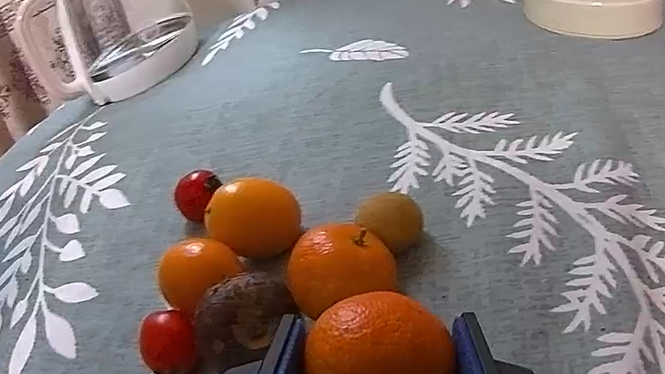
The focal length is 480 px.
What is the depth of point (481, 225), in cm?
20.2
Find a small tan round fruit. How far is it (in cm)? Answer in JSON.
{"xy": [393, 216], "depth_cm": 19.2}
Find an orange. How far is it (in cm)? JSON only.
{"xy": [381, 359], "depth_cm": 10.1}
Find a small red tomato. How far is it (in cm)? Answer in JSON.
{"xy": [166, 331], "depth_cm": 17.0}
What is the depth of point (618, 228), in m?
0.182
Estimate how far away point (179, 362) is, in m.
0.169
